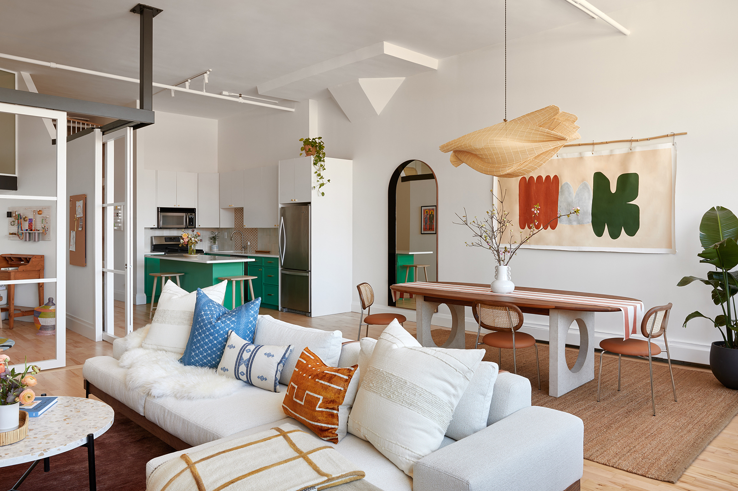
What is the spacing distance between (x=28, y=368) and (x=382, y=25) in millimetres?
4422

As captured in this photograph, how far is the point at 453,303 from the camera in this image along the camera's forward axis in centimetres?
462

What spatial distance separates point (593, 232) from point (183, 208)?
684cm

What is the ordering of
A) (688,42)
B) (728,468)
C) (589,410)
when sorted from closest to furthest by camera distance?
(728,468) → (589,410) → (688,42)

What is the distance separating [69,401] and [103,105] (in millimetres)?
2974

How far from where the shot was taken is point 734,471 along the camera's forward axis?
9.13 feet

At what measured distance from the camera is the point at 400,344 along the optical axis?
222 cm

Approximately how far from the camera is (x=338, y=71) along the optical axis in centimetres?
657

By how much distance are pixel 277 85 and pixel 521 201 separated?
12.3 ft

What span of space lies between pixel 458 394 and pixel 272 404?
3.33ft

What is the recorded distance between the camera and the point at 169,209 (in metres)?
9.03

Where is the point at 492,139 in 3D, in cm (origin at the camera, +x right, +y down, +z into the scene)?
(81, -69, 338)

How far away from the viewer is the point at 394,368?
2088 millimetres

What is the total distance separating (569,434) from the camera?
2072 mm

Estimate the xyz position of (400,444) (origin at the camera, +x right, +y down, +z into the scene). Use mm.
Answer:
(117, 742, 1935)

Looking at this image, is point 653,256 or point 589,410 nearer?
point 589,410

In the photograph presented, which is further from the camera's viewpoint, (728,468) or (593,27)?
(593,27)

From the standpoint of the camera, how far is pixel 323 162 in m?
7.42

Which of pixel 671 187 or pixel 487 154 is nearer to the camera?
pixel 487 154

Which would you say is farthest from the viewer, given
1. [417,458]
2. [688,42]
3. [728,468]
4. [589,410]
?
[688,42]

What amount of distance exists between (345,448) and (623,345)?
101 inches

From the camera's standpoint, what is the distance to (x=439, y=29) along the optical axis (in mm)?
5473

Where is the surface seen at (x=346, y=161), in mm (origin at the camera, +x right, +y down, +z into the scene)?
(-337, -1249, 7680)
